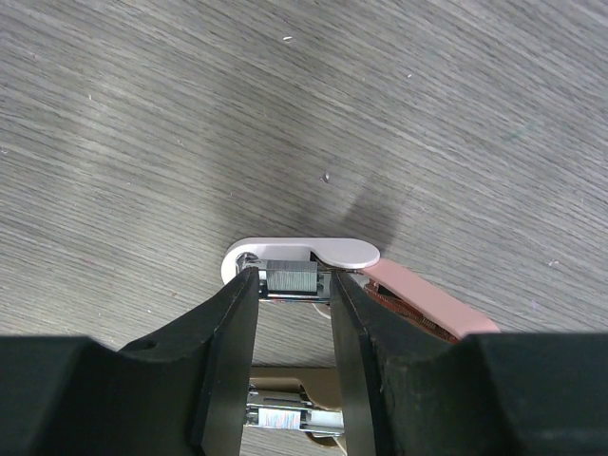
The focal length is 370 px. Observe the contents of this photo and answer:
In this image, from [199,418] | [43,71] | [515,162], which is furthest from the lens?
[515,162]

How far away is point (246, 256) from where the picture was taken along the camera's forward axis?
0.519 feet

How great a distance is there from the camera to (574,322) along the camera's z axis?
191mm

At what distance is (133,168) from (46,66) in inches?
1.82

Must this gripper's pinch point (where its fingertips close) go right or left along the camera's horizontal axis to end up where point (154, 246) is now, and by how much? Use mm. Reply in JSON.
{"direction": "left", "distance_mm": 62}

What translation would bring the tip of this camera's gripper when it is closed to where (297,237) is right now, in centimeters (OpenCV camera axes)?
(0.2, -1.6, 1.7)

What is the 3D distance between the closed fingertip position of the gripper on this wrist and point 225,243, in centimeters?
3.7

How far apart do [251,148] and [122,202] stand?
6.0cm

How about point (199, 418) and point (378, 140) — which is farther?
point (378, 140)

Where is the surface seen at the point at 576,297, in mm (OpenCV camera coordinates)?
(139, 33, 185)

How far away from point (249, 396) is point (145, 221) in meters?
0.096

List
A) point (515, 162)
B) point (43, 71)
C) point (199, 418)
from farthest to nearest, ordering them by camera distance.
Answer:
point (515, 162) > point (43, 71) > point (199, 418)

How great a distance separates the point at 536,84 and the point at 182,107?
0.139 meters

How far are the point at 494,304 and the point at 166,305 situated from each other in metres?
0.160

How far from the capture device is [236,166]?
153 millimetres

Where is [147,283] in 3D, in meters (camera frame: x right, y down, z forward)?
(-0.070, 0.024, 0.171)

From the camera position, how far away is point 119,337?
18.2 cm

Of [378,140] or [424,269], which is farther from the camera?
[424,269]

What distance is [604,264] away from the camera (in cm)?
17.9

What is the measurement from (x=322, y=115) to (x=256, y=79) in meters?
0.029

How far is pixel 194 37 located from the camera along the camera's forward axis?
0.440ft

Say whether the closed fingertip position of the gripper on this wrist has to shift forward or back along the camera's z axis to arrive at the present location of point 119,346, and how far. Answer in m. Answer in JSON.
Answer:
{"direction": "forward", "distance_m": 0.034}

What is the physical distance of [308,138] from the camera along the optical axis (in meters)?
0.150

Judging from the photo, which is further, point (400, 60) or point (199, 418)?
point (400, 60)

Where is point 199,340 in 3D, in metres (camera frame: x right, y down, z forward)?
(-0.020, 0.022, 0.077)

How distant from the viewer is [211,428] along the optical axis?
0.233 feet

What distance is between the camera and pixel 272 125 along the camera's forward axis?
0.484ft
